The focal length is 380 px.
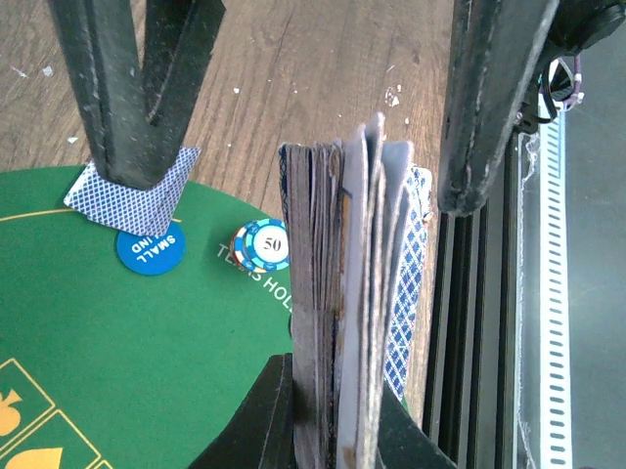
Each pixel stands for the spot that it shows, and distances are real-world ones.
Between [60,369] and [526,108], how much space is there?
53.7 cm

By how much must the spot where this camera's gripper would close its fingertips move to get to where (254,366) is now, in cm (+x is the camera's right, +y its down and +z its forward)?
(-4.9, 6.6, 20.2)

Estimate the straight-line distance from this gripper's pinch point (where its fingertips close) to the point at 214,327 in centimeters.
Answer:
21.9

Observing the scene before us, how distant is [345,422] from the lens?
0.059m

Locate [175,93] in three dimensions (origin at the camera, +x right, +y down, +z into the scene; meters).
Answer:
(-0.033, -0.034, 0.089)

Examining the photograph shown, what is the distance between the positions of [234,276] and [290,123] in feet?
0.516

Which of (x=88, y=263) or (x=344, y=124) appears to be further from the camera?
(x=344, y=124)

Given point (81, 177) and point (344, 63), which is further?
point (344, 63)

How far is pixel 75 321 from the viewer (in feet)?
0.880

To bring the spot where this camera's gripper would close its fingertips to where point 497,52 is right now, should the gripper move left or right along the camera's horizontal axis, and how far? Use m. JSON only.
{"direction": "right", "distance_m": 0.025}

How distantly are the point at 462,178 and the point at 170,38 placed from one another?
0.075 meters

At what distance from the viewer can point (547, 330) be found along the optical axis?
1.296 ft

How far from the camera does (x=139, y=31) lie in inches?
13.45

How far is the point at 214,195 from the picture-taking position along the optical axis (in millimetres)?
323

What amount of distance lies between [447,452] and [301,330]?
33.5 centimetres

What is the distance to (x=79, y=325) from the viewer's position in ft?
0.880

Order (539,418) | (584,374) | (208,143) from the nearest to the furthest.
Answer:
(208,143), (539,418), (584,374)

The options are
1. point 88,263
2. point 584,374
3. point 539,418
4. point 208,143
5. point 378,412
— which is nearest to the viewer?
point 378,412

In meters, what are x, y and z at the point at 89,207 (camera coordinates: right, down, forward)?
(-0.170, -0.023, 0.285)

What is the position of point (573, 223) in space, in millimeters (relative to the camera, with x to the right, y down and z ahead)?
(304, -17, 449)

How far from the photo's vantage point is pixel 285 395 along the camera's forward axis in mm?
70

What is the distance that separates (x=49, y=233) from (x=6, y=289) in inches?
1.82

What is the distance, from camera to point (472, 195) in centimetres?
6.2

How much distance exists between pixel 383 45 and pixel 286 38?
115mm

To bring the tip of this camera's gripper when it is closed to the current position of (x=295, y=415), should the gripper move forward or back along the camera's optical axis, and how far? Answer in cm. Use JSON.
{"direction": "back", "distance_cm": 3.1}

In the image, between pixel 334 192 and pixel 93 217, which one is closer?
pixel 334 192

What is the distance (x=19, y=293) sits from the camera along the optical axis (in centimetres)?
26.2
